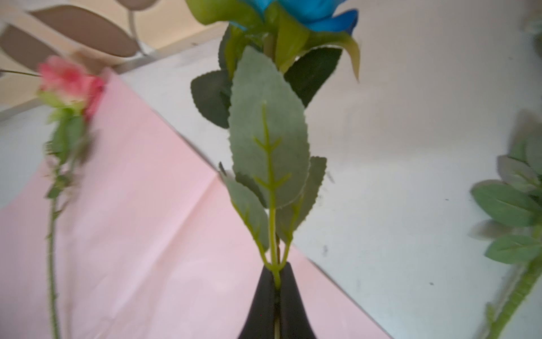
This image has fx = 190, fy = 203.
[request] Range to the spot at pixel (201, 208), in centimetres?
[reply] ~22.4 centimetres
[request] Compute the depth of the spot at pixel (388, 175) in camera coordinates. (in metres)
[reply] ~0.184 metres
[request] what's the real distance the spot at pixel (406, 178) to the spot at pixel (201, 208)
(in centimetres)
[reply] ~21.9 centimetres
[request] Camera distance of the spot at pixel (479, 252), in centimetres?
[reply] ~15.9 centimetres
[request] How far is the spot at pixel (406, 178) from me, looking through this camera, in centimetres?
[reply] ~18.0 centimetres
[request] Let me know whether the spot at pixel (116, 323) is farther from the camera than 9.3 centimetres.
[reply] yes
